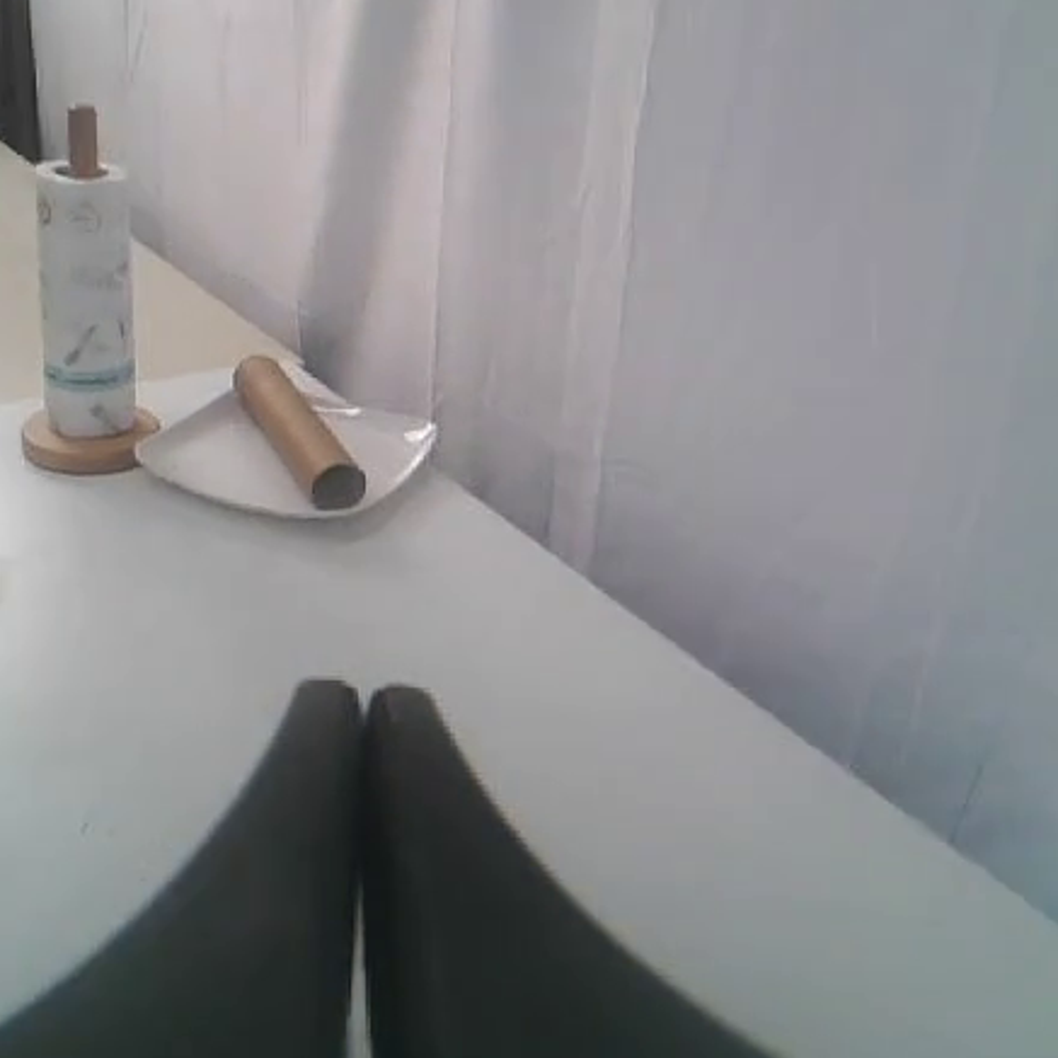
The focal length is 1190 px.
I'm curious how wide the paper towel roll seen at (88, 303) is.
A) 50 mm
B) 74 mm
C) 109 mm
B)
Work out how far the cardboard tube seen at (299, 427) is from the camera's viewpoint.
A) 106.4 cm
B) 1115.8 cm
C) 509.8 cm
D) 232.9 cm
A)
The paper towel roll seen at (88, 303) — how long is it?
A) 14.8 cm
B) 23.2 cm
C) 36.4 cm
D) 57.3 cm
B)
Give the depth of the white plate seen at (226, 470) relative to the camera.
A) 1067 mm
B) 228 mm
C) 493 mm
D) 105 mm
A)
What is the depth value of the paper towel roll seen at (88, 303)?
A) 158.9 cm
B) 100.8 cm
B)
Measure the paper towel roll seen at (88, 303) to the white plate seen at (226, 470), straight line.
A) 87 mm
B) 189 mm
B)
